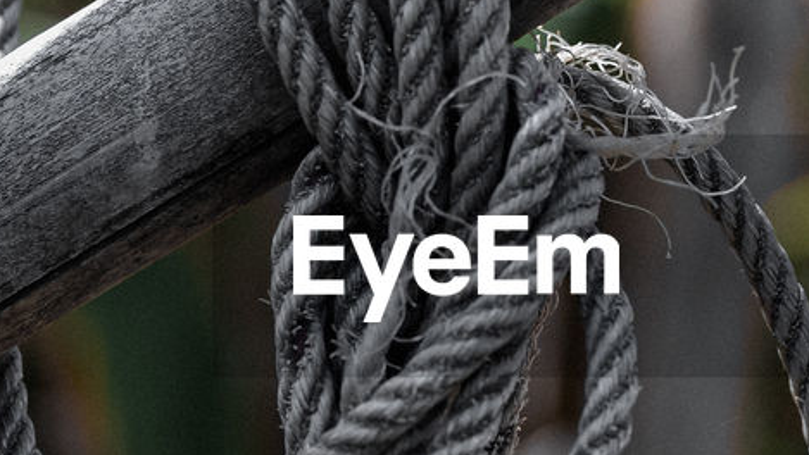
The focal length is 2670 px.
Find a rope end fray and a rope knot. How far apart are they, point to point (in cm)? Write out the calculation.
Rope end fray: at (633, 104), depth ~ 54.1 cm
Rope knot: at (399, 381), depth ~ 50.3 cm
Difference in the image plane ~ 7.2 cm
Depth difference = 54.1 - 50.3 = 3.8 cm
Straight-line distance = sqrt(difference in the image plane**2 + depth difference**2) = sqrt(7.2**2 + 3.8**2) = 8.1 cm
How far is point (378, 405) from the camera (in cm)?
50.3
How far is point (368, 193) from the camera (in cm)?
51.2
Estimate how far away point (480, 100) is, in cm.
50.8
